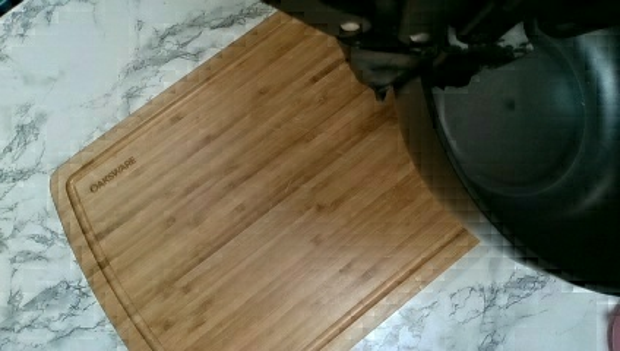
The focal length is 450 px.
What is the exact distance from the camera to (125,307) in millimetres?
398

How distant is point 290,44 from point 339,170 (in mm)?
140

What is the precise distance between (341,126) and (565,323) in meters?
0.265

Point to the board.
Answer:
[242, 212]

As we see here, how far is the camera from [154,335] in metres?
0.391

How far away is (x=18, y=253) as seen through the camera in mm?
434

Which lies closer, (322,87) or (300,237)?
(300,237)

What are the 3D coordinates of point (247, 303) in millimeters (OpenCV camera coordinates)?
(-61, 116, 395)

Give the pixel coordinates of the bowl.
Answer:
[527, 132]

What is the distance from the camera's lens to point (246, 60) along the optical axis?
0.451 m

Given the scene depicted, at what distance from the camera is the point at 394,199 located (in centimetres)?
41.2

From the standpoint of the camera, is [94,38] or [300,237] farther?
[94,38]

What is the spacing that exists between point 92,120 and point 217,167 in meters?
0.148

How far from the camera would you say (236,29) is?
0.476 m

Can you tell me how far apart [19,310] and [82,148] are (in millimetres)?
163

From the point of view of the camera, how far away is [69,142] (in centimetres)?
45.8

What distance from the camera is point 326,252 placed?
404 mm

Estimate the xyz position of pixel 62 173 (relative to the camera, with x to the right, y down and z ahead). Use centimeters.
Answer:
(-24.1, 0.2, 42.9)

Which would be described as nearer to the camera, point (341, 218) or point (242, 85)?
point (341, 218)
